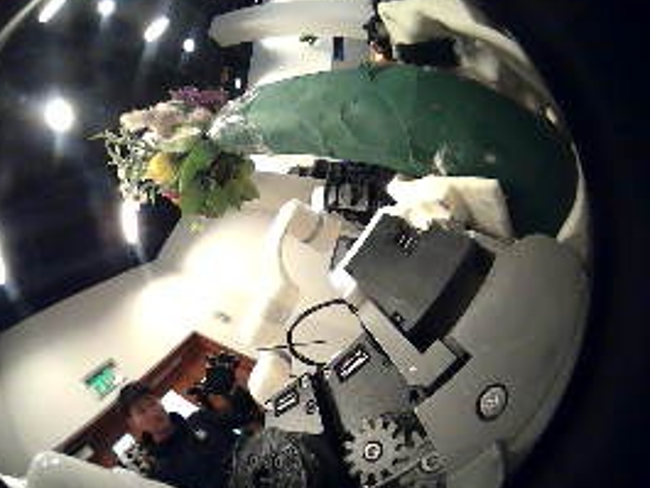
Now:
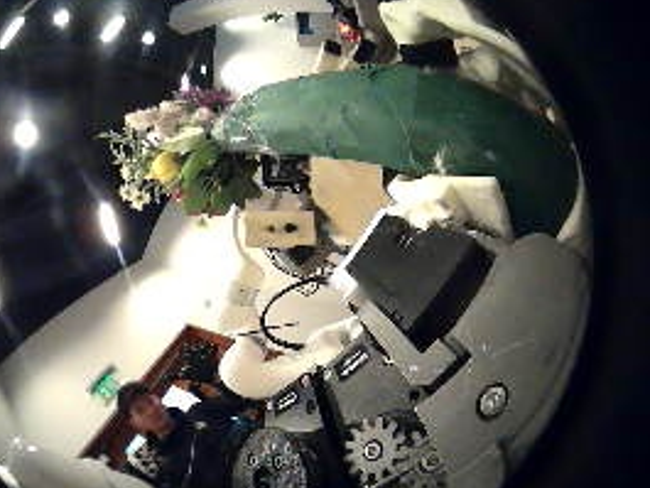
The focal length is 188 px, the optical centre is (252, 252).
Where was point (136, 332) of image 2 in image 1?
[140, 331]
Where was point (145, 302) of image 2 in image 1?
[154, 304]
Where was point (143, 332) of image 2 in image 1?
[148, 332]
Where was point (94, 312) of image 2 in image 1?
[100, 305]
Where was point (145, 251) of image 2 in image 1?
[159, 253]
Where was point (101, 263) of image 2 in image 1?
[113, 258]
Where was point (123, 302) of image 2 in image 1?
[131, 300]
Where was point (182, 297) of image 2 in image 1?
[191, 304]
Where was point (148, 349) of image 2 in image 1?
[151, 350]
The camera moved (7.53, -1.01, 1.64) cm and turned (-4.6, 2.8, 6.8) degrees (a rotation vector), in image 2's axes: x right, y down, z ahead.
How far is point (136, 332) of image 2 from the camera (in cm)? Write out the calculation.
Same point in image 1: (140, 331)
Lens distortion: too large to triangulate
Depth ≈ 171.7 cm
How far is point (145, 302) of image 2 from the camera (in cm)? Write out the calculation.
Same point in image 1: (154, 304)
Lens distortion: too large to triangulate
Depth ≈ 215.9 cm
